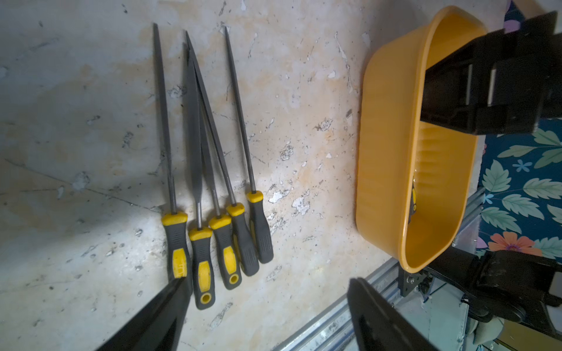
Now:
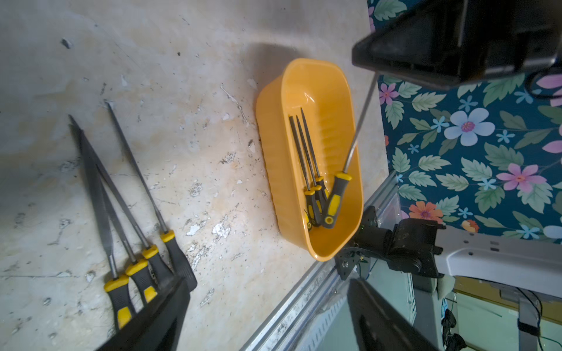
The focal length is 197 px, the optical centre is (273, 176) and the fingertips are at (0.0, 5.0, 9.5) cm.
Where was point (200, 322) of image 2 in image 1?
[262, 296]
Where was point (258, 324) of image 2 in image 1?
[312, 316]
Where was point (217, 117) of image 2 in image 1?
[323, 73]
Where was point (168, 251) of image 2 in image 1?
[250, 213]
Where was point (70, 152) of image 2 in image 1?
[181, 77]
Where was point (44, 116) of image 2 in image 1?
[165, 27]
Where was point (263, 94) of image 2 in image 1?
[382, 52]
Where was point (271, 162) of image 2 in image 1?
[369, 139]
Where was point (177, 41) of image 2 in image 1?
out of view
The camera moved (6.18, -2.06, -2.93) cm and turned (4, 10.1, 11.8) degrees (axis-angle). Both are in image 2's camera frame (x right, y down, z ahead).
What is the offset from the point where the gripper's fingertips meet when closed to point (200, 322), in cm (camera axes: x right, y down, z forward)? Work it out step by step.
In image 1: (262, 296)
Lens distortion: small
Corrected for the turn = (262, 296) rotated by (-4, -10.1, -11.8) degrees = (254, 321)
Shift in x = 254 - 200 = 54 px
Pixels from centre = 254 - 273 = -19 px
Depth = (focal length * move right - pixels from centre * move ahead) / shift = (197 * 6.18 - (-19) * (-2.93)) / 54 = (1217.46 - 55.67) / 54 = 1161.79 / 54 = 21.5 cm
Right of the camera ≈ -7.9 cm
Down from the camera ≈ 15.0 cm
Offset = (right, down, depth) - fingertips = (-7.9, 15.0, 21.5) - (0.0, 5.0, 9.5) = (-7.9, 10.0, 12.0) cm
If I closed now, would that point be between the fingertips? no
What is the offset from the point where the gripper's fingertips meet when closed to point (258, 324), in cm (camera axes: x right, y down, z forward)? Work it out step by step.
In image 1: (312, 316)
Lens distortion: small
Corrected for the turn = (312, 316) rotated by (-4, -10.1, -11.8) degrees = (308, 325)
Shift in x = 308 - 258 = 50 px
Pixels from centre = 308 - 273 = 35 px
Depth = (focal length * move right - pixels from centre * move ahead) / shift = (197 * 6.18 - 35 * (-2.93)) / 50 = (1217.46 - (-102.55)) / 50 = 1320.01 / 50 = 26.4 cm
Right of the camera ≈ -1.9 cm
Down from the camera ≈ 18.7 cm
Offset = (right, down, depth) - fingertips = (-1.9, 18.7, 26.4) - (0.0, 5.0, 9.5) = (-1.9, 13.7, 16.9) cm
If I closed now, would that point be between the fingertips? no
